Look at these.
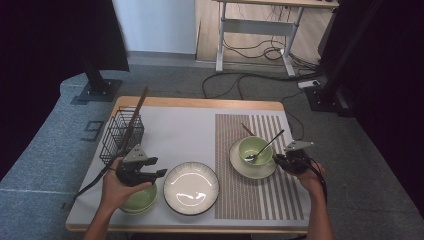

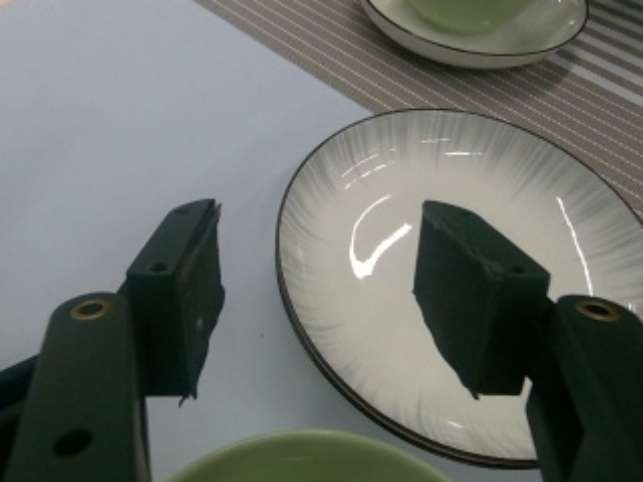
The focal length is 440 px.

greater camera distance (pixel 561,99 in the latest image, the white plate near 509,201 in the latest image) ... Pixel 561,99 in the latest image.
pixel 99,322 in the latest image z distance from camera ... 2.7in.
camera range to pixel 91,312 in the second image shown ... 2.9in.
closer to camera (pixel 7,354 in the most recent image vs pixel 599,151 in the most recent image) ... Pixel 7,354 in the most recent image.
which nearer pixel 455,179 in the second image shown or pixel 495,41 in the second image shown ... Pixel 455,179 in the second image shown.
